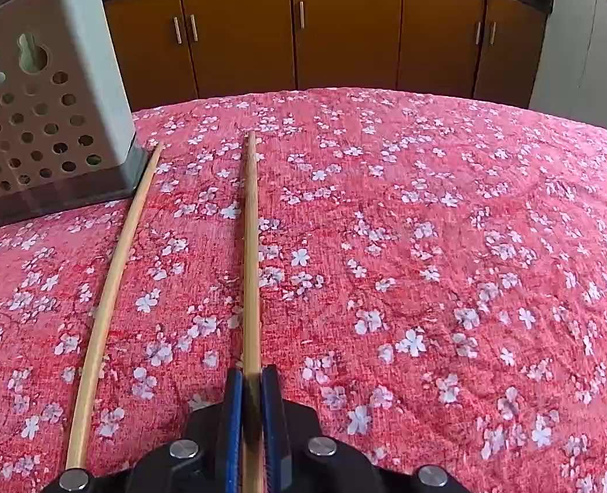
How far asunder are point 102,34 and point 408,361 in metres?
0.23

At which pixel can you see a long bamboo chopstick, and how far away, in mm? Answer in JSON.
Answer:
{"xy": [251, 259], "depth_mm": 163}

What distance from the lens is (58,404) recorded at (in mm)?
109

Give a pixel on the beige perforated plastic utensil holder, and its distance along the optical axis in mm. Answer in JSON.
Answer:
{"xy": [21, 115], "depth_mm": 145}

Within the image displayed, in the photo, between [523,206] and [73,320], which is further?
[523,206]

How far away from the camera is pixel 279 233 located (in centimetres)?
17.9

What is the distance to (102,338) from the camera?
0.423 ft

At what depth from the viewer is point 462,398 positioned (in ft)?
0.39

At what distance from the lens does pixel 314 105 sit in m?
0.29

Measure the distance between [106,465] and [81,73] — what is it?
181 mm

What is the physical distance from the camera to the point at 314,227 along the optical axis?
0.602ft

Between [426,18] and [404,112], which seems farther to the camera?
[426,18]

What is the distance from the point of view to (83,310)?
0.466 feet

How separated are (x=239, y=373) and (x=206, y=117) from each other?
23.2 centimetres

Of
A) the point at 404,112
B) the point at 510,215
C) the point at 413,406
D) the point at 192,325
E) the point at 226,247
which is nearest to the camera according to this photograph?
the point at 413,406

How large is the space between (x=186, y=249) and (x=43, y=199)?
0.389 ft

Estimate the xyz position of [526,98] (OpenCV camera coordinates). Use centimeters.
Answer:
(111.3, -75.2, 140.5)

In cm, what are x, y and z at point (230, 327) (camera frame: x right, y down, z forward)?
(-3.0, 3.3, 14.1)

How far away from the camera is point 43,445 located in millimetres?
95
